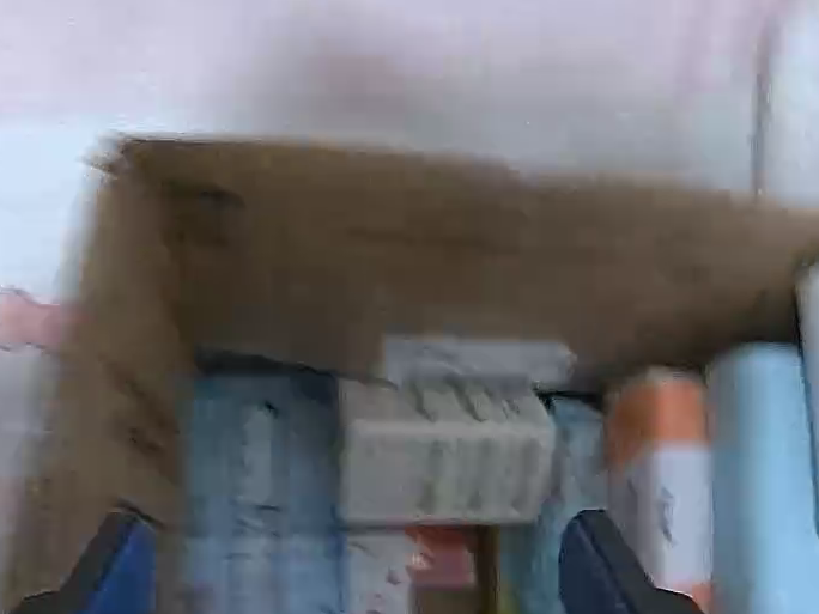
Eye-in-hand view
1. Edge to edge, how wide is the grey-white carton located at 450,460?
About 9.5 cm.
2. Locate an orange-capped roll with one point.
657,476
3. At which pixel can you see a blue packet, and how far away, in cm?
262,547, 33.5 cm
